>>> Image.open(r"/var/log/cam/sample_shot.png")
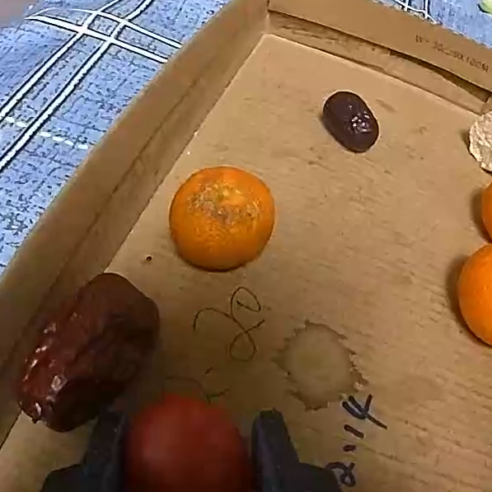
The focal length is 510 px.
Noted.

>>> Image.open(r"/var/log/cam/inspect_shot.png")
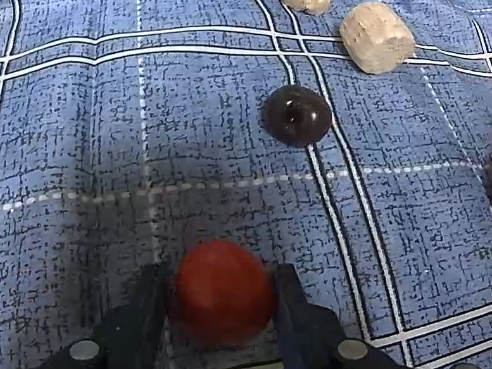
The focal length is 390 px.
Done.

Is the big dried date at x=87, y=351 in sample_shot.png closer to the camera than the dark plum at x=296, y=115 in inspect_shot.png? yes
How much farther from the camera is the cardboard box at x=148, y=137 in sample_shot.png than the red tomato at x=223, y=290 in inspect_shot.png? 2.3in
